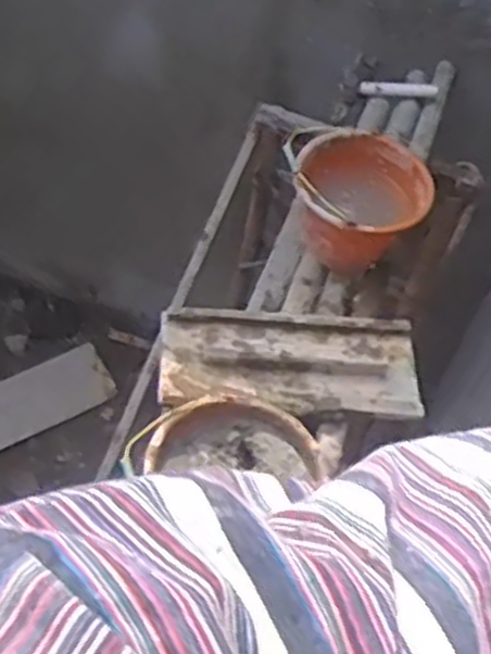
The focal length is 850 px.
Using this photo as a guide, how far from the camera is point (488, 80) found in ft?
7.707

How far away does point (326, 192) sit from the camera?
5.923ft

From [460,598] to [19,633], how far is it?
12.2cm

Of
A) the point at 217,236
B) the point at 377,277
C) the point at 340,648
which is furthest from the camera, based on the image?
the point at 217,236

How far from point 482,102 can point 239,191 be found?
75.3cm

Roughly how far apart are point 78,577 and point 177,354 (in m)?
1.540

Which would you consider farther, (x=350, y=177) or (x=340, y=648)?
(x=350, y=177)

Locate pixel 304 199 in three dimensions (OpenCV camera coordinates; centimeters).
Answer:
(12.7, -27.7, 183.1)

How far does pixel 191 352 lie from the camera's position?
1742mm

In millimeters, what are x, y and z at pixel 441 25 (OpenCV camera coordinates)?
(545, -841, 2353)

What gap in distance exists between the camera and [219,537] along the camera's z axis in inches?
8.88

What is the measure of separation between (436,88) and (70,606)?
7.027ft

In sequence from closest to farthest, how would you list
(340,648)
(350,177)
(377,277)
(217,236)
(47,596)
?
(47,596) < (340,648) < (350,177) < (377,277) < (217,236)

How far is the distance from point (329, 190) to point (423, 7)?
853 mm

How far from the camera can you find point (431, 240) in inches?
96.98

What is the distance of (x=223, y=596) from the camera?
20.7 cm

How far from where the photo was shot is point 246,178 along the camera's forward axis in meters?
2.311

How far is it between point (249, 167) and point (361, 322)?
2.422 feet

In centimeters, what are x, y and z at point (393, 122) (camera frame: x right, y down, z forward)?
(37.7, -52.5, 216.9)

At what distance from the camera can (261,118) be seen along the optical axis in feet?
7.666

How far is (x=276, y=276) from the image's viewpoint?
1867mm

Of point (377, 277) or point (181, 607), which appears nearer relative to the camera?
point (181, 607)

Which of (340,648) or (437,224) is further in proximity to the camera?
(437,224)
